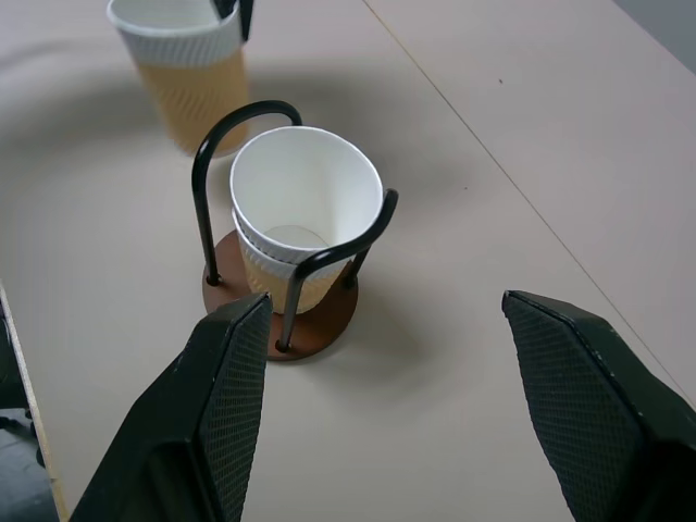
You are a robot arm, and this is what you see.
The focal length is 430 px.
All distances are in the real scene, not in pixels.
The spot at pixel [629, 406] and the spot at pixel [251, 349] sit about 0.06 m from each other.
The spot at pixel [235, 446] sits 0.07 m from the camera.
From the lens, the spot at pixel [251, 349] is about 0.09 m away.
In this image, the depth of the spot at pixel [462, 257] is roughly 0.34 m.
